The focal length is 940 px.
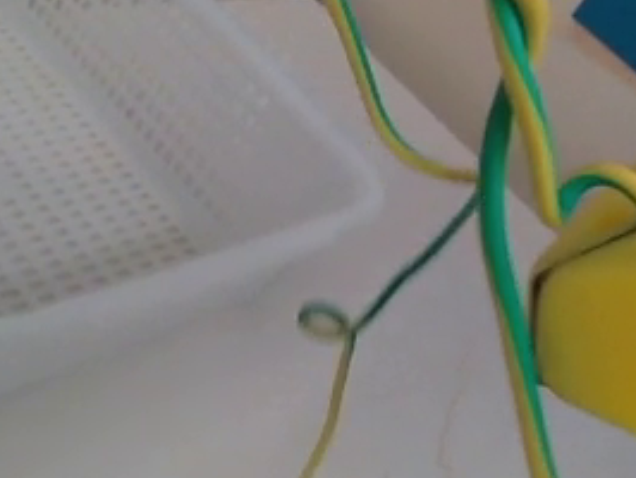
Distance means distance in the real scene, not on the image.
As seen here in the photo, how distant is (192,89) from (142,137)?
0.05 metres

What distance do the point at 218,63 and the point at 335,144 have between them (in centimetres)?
9.4

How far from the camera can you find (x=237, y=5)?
0.79 metres

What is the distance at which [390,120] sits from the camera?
2.553 feet

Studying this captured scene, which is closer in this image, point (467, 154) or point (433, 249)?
point (433, 249)

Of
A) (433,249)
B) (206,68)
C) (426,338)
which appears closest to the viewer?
(206,68)

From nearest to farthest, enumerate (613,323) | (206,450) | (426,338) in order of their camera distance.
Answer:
1. (613,323)
2. (206,450)
3. (426,338)

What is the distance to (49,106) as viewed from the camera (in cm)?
59.0

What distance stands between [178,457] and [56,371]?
0.233 feet

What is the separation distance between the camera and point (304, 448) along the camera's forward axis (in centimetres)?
49.1

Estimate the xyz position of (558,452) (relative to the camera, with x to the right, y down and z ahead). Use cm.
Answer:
(14.8, 13.1, 56.8)

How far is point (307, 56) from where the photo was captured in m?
0.79

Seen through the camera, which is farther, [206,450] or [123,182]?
[123,182]

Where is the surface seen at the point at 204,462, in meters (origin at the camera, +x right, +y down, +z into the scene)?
(-0.055, 0.109, 0.460)

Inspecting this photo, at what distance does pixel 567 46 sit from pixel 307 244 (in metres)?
0.41

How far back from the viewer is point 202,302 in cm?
51.0

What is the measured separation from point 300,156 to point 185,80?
9.6 cm

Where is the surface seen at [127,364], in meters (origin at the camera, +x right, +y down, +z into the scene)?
(-0.096, 0.064, 0.483)

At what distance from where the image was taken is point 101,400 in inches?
18.18

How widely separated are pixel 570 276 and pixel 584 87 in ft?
2.27

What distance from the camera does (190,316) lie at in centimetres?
51.7

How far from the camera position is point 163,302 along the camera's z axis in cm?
38.5

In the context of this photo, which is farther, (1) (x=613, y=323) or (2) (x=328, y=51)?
(2) (x=328, y=51)
